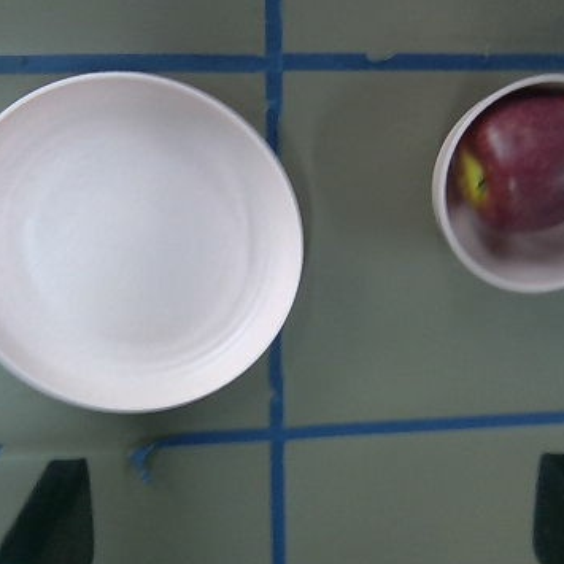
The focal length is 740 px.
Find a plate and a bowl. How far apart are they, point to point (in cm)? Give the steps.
Plate: pixel (123, 221), depth: about 43.4 cm
Bowl: pixel (553, 258), depth: about 44.2 cm
Offset across the image: about 25.5 cm
Depth offset = 44.2 - 43.4 = 0.8 cm
Distance = sqrt(offset across the image^2 + depth offset^2) = sqrt(25.5^2 + 0.8^2) = 25.5 cm
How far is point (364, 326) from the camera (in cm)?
47.4
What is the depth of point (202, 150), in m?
0.423
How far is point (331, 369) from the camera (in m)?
0.479
